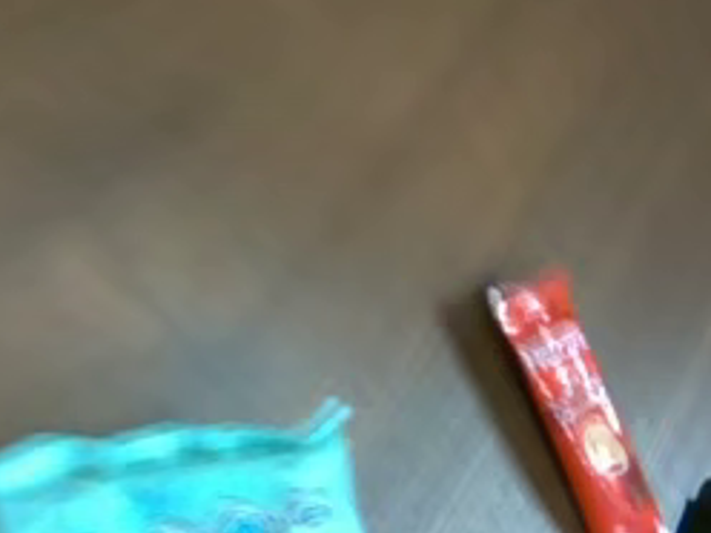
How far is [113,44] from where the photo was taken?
0.264 m

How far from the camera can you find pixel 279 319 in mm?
264

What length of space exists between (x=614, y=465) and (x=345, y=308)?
3.82 inches

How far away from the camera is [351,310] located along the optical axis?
0.280 metres

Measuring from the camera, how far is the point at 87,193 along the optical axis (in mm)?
243

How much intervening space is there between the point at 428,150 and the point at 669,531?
145mm

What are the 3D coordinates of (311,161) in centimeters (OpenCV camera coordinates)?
(-1.5, -3.3, 29.1)

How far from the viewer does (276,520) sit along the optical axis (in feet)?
0.679

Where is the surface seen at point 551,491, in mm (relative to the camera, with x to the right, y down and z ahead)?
(58, 68, 299)

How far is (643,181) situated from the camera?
0.383 metres

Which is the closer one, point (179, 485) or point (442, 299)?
point (179, 485)

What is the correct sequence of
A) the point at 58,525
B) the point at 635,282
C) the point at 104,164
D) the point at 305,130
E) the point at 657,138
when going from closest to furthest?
the point at 58,525 → the point at 104,164 → the point at 305,130 → the point at 635,282 → the point at 657,138

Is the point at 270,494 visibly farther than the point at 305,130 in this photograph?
No

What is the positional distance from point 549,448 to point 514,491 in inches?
0.85

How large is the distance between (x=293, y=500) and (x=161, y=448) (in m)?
0.031

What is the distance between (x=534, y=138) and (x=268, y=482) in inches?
7.63

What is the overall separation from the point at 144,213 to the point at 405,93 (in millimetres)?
115

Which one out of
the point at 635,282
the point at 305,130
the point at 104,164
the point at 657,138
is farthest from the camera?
the point at 657,138

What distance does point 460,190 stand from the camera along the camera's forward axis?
1.059 feet

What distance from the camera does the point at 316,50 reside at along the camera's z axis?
0.309 m

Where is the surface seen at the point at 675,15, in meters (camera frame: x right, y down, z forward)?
(0.144, -0.116, 0.443)

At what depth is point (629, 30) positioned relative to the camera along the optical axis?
418 millimetres
